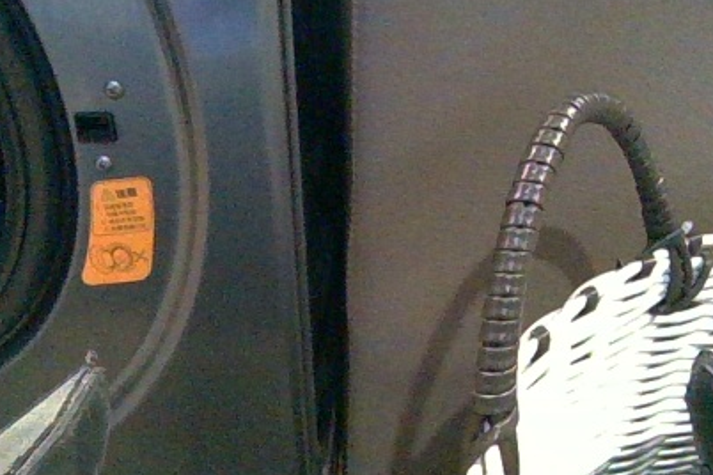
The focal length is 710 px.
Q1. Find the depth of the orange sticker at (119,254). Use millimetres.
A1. roughly 354mm

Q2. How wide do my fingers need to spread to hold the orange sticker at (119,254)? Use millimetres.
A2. roughly 32mm

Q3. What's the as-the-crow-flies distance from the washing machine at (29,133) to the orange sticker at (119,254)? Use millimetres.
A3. roughly 72mm

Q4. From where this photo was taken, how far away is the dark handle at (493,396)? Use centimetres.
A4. roughly 20.9cm

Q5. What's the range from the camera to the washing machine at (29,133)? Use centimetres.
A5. roughly 32.8cm

